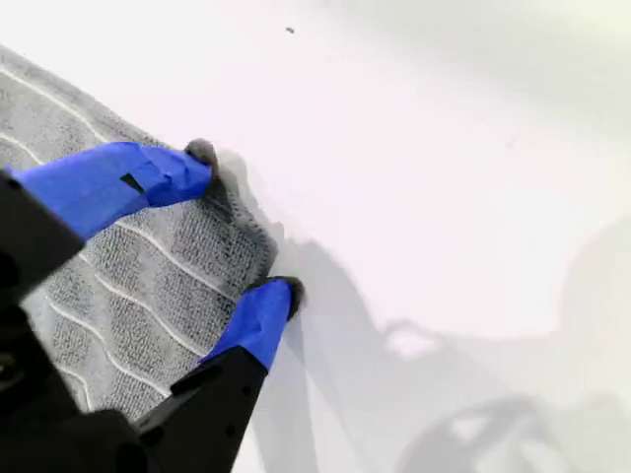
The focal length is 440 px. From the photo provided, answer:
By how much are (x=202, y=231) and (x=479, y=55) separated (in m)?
0.10

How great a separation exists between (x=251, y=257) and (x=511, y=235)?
8.0 cm

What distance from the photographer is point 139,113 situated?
15.9 cm

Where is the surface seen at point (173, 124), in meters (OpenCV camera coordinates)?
(-0.050, -0.038, 0.154)

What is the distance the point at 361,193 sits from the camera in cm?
13.3

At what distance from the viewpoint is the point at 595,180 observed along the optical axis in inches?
4.34

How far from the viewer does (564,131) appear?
111mm

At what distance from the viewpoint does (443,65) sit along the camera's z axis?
12.0cm

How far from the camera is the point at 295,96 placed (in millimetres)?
136

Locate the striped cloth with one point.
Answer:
(129,286)

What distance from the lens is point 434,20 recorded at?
120 millimetres

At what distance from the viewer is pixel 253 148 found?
0.14 m

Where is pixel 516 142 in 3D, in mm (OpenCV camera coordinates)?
(51, -24, 116)

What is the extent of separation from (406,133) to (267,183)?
0.05 metres

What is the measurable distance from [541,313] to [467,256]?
24mm
